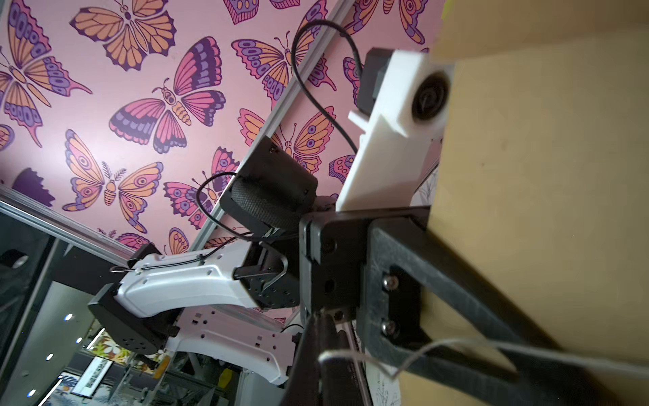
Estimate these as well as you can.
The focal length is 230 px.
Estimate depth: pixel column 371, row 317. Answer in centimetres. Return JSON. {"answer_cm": 11.1}
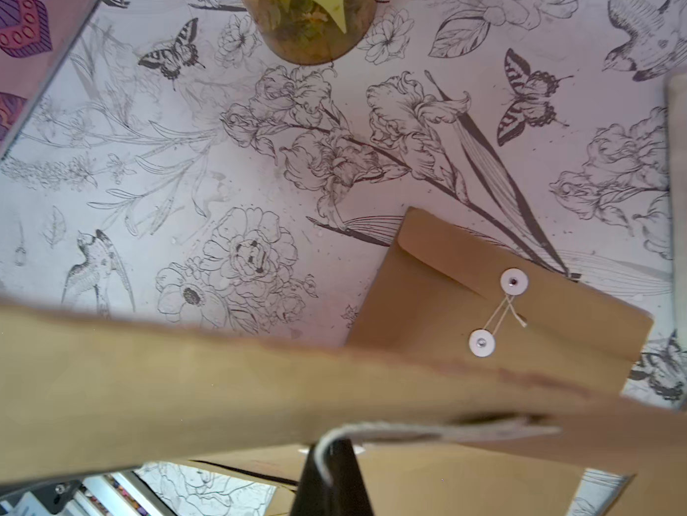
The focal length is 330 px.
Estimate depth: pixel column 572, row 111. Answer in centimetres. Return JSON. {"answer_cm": 34.6}
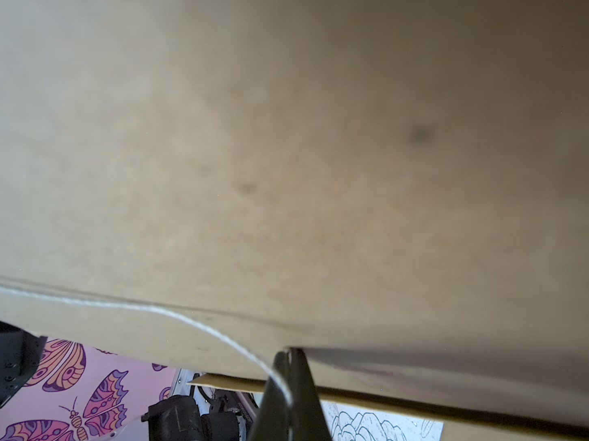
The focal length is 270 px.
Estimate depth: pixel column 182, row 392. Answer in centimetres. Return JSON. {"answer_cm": 66.2}
